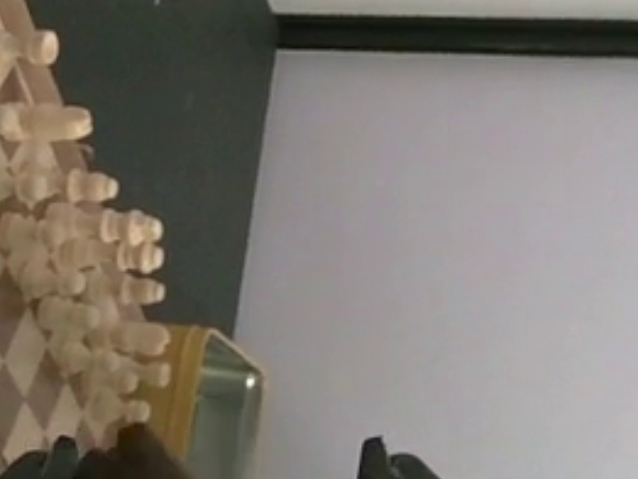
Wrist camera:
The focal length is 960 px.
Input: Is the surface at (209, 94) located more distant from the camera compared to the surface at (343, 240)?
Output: No.
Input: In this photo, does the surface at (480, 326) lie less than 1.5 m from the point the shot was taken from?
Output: Yes.
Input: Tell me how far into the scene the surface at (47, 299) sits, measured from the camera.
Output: I'd estimate 0.44 m.
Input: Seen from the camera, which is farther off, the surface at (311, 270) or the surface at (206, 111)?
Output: The surface at (311, 270) is farther.
